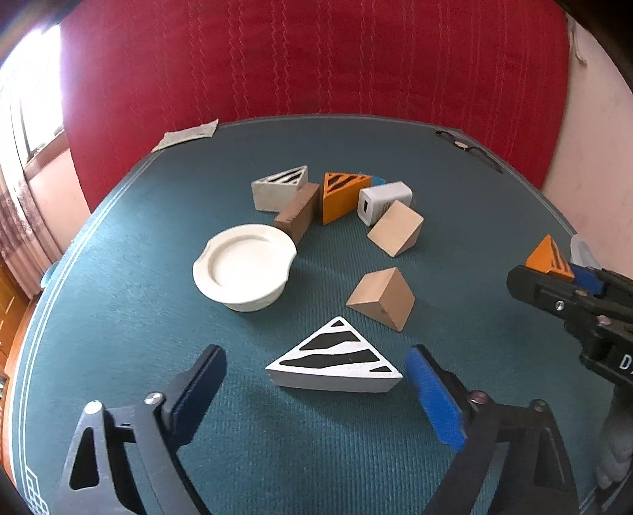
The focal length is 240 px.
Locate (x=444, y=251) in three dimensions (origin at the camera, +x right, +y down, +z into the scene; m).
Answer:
(0.105, -0.023, 0.187)

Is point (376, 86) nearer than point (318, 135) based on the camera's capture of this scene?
No

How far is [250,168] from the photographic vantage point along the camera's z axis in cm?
28.4

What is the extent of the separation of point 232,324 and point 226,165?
251 mm

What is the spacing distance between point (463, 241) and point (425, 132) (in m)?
0.385

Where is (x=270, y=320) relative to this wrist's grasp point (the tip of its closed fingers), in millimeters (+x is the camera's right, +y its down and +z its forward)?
(-29, -10, 15)

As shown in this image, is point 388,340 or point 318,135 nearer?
point 388,340

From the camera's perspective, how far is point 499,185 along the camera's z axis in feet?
0.963

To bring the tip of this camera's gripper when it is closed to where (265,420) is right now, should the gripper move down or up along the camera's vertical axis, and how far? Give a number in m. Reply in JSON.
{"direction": "down", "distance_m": 0.036}

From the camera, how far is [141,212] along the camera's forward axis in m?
0.231

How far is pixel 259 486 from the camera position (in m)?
0.084

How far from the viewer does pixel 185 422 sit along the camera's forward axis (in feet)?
0.206

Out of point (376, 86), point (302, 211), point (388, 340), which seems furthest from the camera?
point (376, 86)

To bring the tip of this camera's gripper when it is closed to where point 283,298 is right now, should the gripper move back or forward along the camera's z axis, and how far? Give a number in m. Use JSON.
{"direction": "forward", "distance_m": 0.025}

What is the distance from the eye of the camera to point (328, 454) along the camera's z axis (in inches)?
3.79

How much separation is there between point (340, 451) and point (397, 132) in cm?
50.7

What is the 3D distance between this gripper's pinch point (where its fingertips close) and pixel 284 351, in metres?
0.020

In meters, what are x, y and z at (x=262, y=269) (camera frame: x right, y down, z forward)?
(-0.034, -0.005, 0.144)

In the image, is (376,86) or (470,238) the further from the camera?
(376,86)

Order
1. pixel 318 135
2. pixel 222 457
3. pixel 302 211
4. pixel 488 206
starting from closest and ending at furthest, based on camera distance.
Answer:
pixel 222 457
pixel 302 211
pixel 488 206
pixel 318 135

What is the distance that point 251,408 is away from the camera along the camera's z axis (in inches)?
4.37

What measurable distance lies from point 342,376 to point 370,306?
0.053 metres

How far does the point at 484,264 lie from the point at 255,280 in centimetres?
18.5

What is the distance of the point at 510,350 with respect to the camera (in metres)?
0.126

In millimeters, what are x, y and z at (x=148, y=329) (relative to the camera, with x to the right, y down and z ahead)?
(-118, 34, 137)

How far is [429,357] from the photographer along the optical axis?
9.6 centimetres

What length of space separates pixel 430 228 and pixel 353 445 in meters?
0.187
